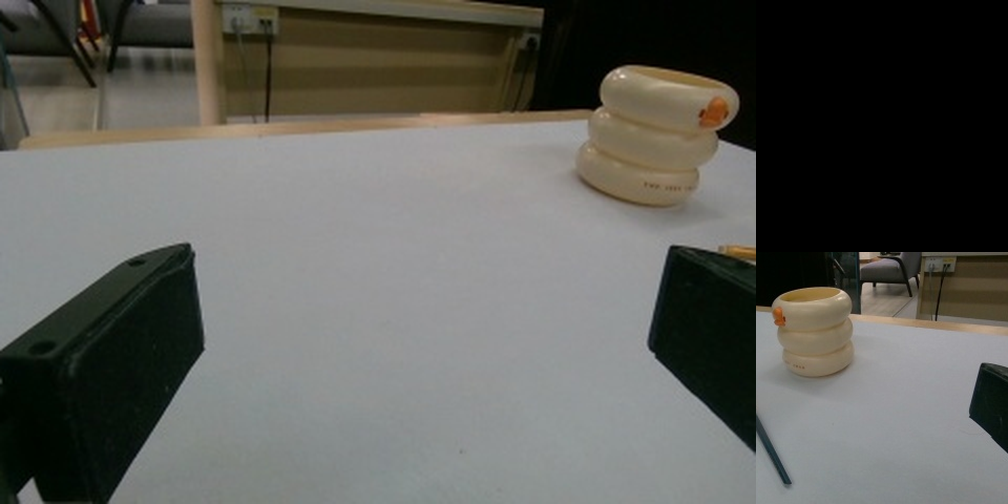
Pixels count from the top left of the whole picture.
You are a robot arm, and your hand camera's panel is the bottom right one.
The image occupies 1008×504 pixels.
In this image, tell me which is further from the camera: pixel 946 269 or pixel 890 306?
pixel 890 306

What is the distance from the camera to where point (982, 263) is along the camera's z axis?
1.32m

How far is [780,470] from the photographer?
17.0 centimetres

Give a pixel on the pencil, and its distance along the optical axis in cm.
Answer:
[768,445], 18.9 cm

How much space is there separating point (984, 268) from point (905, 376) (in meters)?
1.30

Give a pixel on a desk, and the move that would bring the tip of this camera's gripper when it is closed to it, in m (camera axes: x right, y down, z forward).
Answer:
(916,398), offset (0.045, 0.016, 0.146)

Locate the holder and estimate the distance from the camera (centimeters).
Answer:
(814, 331), 26.1 centimeters

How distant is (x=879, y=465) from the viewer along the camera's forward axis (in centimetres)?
18.6

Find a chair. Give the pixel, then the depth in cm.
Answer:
(891, 270), 302.4 cm

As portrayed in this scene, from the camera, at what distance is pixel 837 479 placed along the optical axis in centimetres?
17.4

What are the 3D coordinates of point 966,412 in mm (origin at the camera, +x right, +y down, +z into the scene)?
(83, 34, 244)

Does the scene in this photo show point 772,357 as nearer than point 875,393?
No

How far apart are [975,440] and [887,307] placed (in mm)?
2814

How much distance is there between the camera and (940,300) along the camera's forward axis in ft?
4.99

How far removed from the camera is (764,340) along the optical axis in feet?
1.29

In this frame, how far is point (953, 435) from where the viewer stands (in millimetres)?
217

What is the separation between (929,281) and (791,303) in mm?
1404

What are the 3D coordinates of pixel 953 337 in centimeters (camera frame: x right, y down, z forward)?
(11.8, -6.9, 40.9)

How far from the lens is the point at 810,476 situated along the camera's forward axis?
0.17 meters

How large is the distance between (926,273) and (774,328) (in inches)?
49.58
